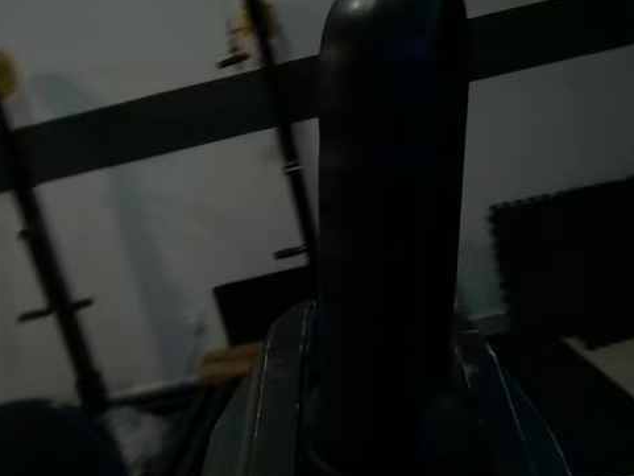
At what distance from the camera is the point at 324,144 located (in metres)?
0.06

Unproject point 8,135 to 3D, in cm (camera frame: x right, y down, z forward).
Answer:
(-52.4, -17.5, 90.9)

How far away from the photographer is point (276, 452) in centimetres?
6.3

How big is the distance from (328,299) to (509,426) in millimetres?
29

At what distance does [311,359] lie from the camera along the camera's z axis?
7.8cm

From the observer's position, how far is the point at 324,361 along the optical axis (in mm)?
65

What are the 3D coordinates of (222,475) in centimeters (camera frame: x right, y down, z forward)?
(-1.1, 2.8, 6.2)

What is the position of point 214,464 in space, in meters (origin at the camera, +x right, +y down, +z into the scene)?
(-0.013, 0.028, 0.064)

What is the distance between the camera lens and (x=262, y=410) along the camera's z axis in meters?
0.07

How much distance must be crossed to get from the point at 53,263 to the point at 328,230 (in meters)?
0.99

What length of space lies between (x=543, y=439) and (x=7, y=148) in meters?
1.02

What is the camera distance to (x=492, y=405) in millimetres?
69

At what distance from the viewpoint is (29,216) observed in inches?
36.25

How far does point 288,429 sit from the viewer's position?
6.6 centimetres

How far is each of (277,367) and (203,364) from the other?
97.1 cm

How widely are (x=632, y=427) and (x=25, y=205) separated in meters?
1.09

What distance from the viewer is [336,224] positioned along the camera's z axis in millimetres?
62

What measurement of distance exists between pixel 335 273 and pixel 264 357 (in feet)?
0.08
